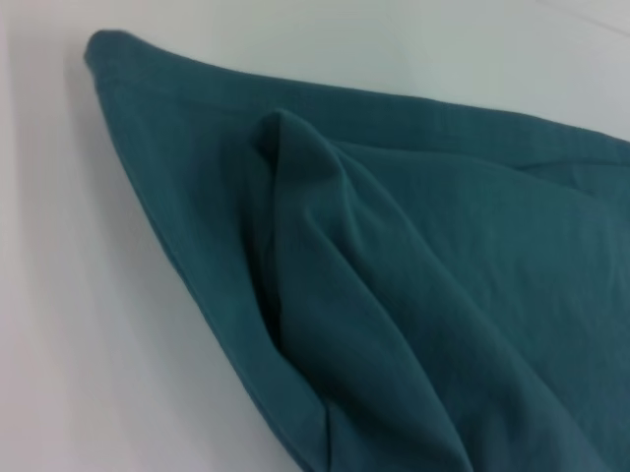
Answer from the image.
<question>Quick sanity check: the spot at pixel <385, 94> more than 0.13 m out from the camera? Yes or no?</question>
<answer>Yes</answer>
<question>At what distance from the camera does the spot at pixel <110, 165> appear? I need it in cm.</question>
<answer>23.6 cm</answer>
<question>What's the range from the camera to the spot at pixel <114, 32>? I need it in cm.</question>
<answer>25.4 cm</answer>
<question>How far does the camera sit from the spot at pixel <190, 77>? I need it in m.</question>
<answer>0.268 m</answer>
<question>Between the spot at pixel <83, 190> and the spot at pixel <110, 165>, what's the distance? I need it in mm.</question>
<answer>15 mm</answer>
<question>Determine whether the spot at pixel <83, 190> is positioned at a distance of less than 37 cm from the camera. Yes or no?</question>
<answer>Yes</answer>
